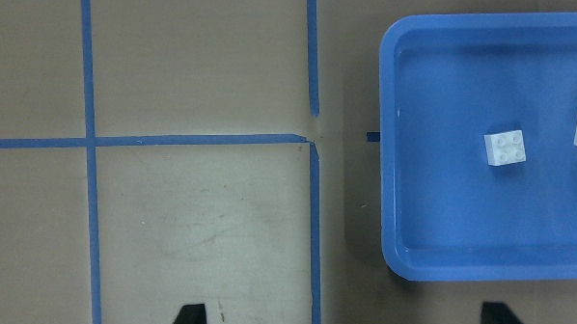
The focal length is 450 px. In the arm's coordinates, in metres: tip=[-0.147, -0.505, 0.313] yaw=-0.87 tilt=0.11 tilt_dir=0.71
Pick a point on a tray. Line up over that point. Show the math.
Tray: at (468, 77)
Spot straight below the gripper: (326, 199)
Offset right in the image: about 0.152 m
Offset up in the image: about 0.126 m
Image right, in the arm's axes = (cos(yaw), sin(yaw)) = (cos(-0.87), sin(-0.87)) = (0.645, -0.764)
Image up, in the arm's axes = (-sin(yaw), cos(yaw)) = (0.764, 0.645)
Move = offset right * image right + offset up * image up = 0.152 * (0.645, -0.764) + 0.126 * (0.764, 0.645) = (0.194, -0.035) m
Target = tip + move = (-0.147, -0.505) + (0.194, -0.035) = (0.047, -0.540) m
Distance to move = sqrt(0.194^2 + (-0.035)^2) = 0.197 m
Already lined up (within 0.02 m)? 0.197 >= 0.02, so no
